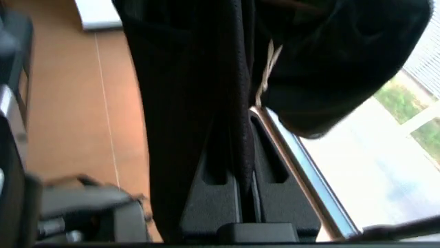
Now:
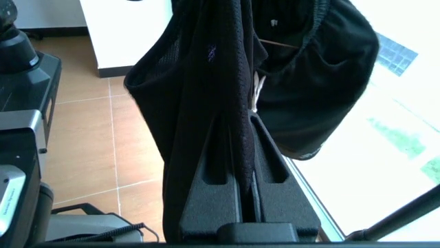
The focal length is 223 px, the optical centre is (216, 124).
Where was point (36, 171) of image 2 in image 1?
[15, 163]
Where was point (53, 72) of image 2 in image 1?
[22, 39]
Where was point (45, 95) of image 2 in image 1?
[14, 71]
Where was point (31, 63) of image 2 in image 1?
out of view
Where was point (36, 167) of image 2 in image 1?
[15, 158]
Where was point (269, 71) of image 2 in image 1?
[288, 41]
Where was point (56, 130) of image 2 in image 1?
[42, 94]
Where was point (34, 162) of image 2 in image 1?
[11, 154]
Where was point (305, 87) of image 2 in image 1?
[328, 62]
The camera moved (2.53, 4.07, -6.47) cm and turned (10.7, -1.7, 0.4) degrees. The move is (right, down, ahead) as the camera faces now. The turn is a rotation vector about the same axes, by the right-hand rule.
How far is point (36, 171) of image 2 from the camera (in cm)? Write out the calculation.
Same point in image 1: (15, 163)
Lens distortion: small
Without the rotation = (15, 163) rotated by (-10.7, 1.7, -0.4) degrees = (17, 208)
Shift in y = 208 - 171 = 37 px
Pixels from centre = 208 - 124 = 84 px
Depth = (focal length × move down - pixels from centre × move ahead) / shift = (223 × 4.07 - 84 × (-6.47)) / 37 = (907.61 - (-543.48)) / 37 = 1451.09 / 37 = 39.2 cm
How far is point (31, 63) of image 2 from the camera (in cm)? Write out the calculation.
Same point in image 1: out of view, so can't triangulate
Estimated depth ≈ 49.3 cm
